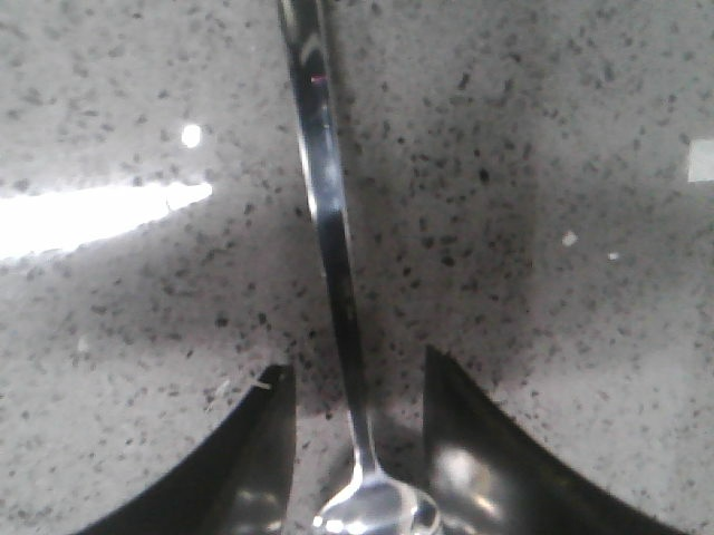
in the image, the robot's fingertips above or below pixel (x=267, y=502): above
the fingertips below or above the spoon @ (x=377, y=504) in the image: above
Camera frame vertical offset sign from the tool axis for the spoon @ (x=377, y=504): down
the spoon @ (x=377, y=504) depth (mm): 137
